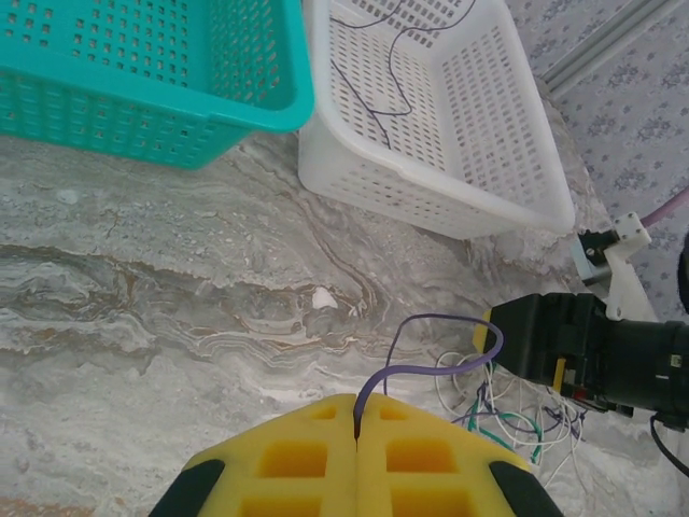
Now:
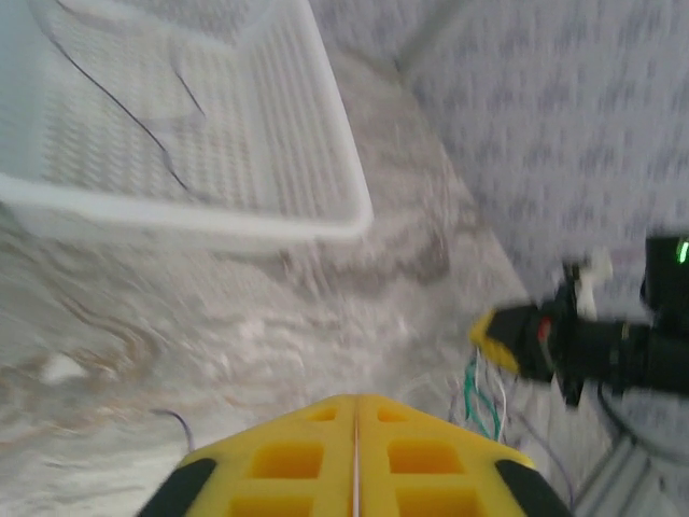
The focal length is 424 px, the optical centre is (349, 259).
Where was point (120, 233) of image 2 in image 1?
[372, 197]
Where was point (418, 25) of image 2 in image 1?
[577, 47]
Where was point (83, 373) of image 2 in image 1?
[336, 305]
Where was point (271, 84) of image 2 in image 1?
[466, 89]
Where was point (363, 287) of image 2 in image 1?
[524, 283]
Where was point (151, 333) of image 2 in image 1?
[378, 285]
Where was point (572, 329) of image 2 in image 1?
moved
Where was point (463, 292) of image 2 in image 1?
hidden
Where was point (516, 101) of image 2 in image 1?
[673, 132]
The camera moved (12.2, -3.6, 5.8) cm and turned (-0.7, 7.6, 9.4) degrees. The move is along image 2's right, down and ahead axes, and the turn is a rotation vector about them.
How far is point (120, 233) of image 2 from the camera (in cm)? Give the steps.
Same point in image 1: (372, 197)
Lens distortion: small
With the camera's turn undone = (372, 197) rotated by (0.7, -7.6, -9.4) degrees = (305, 193)
Parallax in x = 305 - 120 = 185 px
Pixels from centre = 305 - 349 = -44 px
Depth = (focal length * move right - pixels from centre * move ahead) / parallax = (424 * 12.2 - (-44) * 5.8) / 185 = (5172.8 - (-255.2)) / 185 = 5428 / 185 = 29.3 cm
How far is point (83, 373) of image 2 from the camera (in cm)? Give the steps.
Same point in image 1: (336, 305)
Lens distortion: small
With the camera's turn undone = (336, 305) rotated by (0.7, -7.6, -9.4) degrees = (287, 306)
Parallax in x = 287 - 83 = 204 px
Pixels from centre = 287 - 349 = -62 px
Depth = (focal length * move right - pixels from centre * move ahead) / parallax = (424 * 12.2 - (-62) * 5.8) / 204 = (5172.8 - (-359.6)) / 204 = 5532.4 / 204 = 27.1 cm
